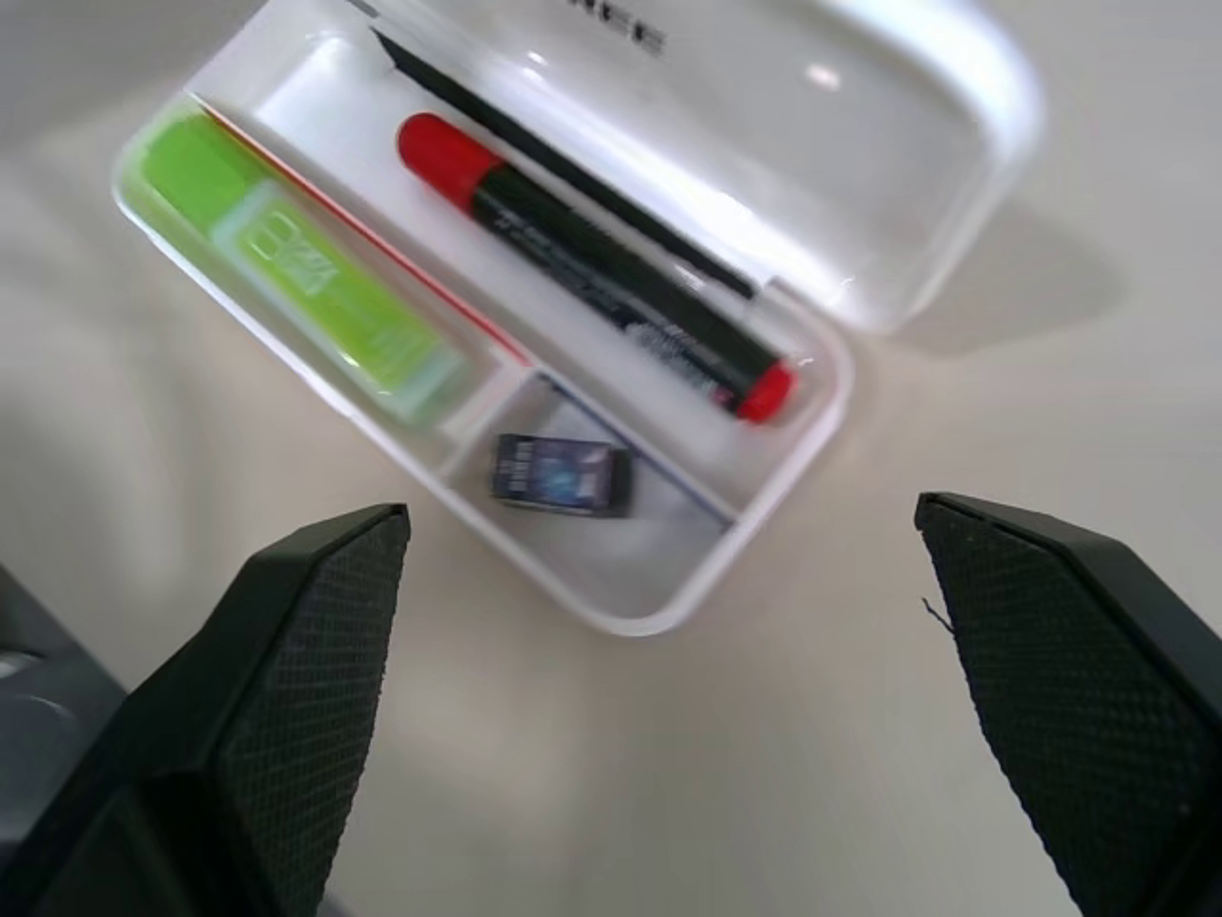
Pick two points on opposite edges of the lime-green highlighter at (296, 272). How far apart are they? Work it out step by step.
Real span ≈ 2.3 cm
Edges: (269, 301), (328, 239)
Span in the image = √((328 − 269)² + (301 − 239)²) = 86 px
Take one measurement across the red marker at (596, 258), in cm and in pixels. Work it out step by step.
Real span ≈ 1.6 cm
Edges: (573, 292), (611, 239)
Span in the image = √((611 − 573)² + (292 − 239)²) = 65 px
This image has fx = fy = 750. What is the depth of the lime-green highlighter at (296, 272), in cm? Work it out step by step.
Distance from the camera = focal length × real span ÷ span in the image = 750 × 2.3 ÷ 86 = 20.1 cm
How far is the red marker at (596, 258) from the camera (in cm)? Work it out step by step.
Distance from the camera = focal length × real span ÷ span in the image = 750 × 1.6 ÷ 65 = 18.5 cm
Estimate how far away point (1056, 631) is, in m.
0.07
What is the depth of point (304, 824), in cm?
6.8
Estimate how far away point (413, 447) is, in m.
0.20
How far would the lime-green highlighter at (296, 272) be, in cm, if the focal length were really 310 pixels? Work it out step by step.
Distance from the camera = focal length × real span ÷ span in the image = 310 × 2.3 ÷ 86 = 8.3 cm
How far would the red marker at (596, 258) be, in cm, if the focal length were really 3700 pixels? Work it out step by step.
Distance from the camera = focal length × real span ÷ span in the image = 3700 × 1.6 ÷ 65 = 91.1 cm
